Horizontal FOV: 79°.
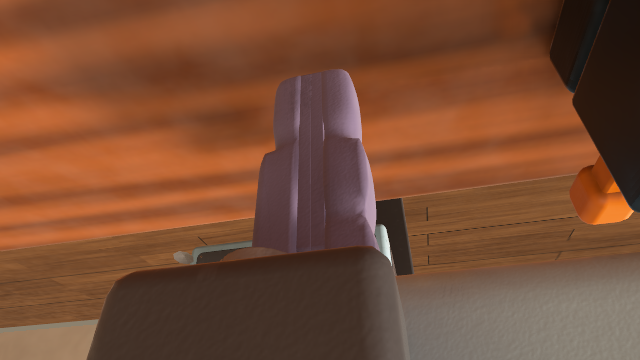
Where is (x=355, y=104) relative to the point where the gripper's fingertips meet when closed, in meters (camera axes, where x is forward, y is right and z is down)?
(-0.013, 0.009, 0.006)

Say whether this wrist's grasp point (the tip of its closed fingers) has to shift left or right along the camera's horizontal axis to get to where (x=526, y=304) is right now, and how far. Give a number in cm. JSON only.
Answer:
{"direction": "right", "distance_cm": 2.6}

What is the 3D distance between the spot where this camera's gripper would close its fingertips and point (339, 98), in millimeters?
17

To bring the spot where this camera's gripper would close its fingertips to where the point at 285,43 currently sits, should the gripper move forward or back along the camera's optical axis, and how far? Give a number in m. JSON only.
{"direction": "forward", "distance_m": 0.116}

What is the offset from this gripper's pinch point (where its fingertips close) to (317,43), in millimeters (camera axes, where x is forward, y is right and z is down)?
(116, -2, -55)

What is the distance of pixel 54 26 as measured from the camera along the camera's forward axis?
8.72 inches

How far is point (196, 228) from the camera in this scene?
79.32 inches

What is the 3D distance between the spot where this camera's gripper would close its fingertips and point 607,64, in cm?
14.4

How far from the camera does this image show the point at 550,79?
0.840 ft

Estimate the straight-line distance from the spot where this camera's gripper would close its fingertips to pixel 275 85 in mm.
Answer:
149

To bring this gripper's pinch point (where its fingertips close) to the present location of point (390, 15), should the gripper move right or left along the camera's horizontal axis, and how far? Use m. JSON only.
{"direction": "right", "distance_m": 0.039}

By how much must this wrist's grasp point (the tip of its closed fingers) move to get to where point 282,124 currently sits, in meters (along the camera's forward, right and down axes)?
(-0.015, -0.010, 0.012)

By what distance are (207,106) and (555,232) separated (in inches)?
89.96

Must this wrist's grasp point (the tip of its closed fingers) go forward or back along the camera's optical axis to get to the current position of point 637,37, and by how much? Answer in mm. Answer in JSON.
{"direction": "forward", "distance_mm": 36}

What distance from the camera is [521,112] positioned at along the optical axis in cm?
28.0

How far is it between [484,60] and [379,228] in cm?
37.5

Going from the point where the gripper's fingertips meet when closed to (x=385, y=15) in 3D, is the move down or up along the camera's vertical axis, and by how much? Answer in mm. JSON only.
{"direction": "up", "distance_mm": 66}

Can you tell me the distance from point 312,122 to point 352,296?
0.224 feet

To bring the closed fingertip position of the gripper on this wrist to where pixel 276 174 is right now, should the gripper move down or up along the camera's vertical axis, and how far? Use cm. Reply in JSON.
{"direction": "down", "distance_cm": 2.5}

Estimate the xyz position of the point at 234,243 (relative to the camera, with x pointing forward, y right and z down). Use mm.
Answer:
(635, -139, 103)
